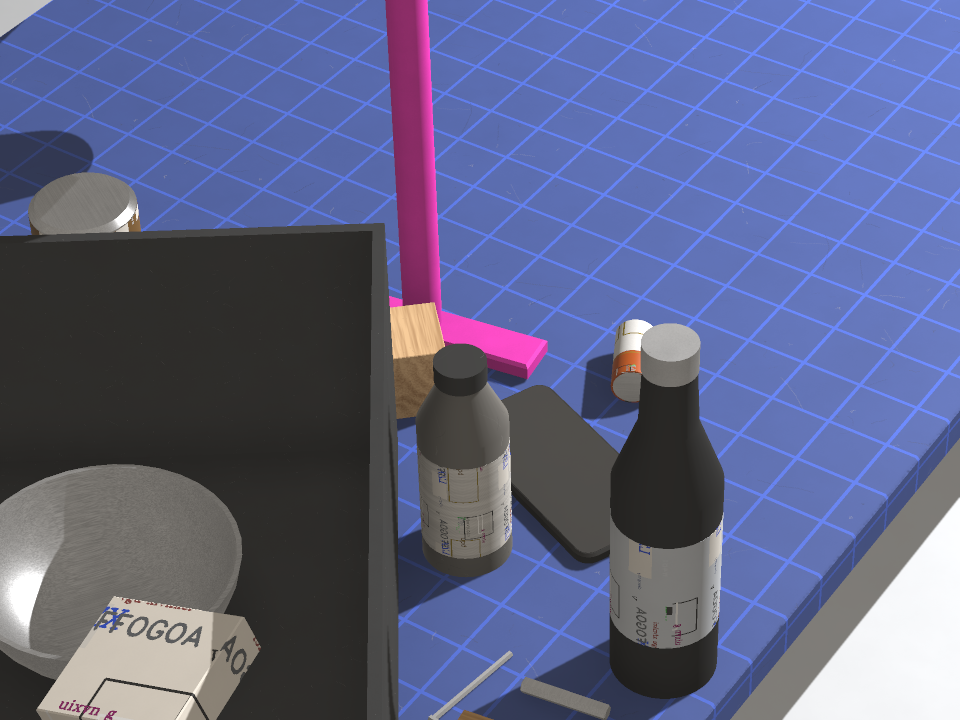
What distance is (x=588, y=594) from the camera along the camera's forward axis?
1592mm

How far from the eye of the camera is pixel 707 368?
174.0 cm

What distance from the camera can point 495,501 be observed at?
1.575 metres

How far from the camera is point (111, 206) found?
1.682m

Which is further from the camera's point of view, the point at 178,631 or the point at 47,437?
the point at 47,437

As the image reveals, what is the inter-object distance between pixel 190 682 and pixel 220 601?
107 mm

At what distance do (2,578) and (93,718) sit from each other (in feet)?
0.602

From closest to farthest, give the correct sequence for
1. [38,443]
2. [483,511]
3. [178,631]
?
[178,631] → [483,511] → [38,443]

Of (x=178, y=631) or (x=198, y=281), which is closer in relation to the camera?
(x=178, y=631)

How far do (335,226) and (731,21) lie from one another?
553mm

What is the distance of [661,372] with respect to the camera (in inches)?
54.99

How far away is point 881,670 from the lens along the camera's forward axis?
2.428m

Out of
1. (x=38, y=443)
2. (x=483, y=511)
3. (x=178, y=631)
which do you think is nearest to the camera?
(x=178, y=631)

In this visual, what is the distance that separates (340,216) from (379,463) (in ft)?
1.529

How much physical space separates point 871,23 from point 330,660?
72.9 centimetres

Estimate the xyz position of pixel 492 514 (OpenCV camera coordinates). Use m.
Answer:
(0.007, 0.088, 1.580)

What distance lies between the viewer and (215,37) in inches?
80.19

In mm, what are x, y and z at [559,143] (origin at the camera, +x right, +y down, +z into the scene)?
(55, -150, 1926)

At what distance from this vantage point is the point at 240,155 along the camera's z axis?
6.314 feet

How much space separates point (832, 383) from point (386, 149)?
382 mm

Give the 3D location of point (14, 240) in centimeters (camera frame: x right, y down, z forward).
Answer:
(-26.4, -6.8, 158.0)

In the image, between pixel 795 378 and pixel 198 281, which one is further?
pixel 795 378

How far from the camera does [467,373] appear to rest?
1525 millimetres
